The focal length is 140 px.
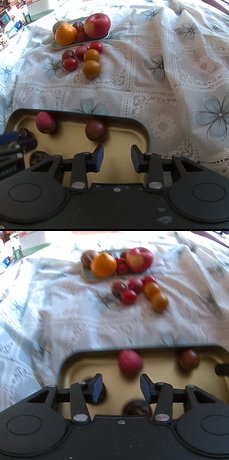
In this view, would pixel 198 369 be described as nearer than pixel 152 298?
Yes

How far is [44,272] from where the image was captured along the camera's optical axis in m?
0.403

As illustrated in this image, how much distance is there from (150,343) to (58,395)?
0.193m

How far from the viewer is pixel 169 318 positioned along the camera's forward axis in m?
0.265

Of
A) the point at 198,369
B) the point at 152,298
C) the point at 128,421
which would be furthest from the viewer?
the point at 152,298

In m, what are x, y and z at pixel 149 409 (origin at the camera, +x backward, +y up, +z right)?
(-0.178, -0.092, 0.049)

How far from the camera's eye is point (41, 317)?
288 millimetres

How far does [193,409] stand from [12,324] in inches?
13.86

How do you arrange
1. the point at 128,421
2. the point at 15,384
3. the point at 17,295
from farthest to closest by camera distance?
the point at 17,295
the point at 15,384
the point at 128,421

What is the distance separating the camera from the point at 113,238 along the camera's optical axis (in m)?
0.498

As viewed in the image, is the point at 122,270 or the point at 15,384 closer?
the point at 15,384

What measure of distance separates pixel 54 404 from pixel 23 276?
602 millimetres

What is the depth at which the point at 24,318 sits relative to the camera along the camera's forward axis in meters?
0.288

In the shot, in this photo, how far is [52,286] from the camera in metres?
0.330

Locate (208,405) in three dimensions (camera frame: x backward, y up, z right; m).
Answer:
(-0.059, -0.034, 0.052)

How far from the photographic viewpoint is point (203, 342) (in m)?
0.237

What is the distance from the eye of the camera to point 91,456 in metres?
0.038

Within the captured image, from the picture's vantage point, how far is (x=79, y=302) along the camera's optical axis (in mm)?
288

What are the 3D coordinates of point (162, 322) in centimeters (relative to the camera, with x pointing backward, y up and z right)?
(-26.2, 4.7, 9.4)

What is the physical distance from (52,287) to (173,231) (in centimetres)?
78.4

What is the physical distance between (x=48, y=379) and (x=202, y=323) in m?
0.334

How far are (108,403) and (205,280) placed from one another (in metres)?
0.372

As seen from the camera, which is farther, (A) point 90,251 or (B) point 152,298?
(A) point 90,251
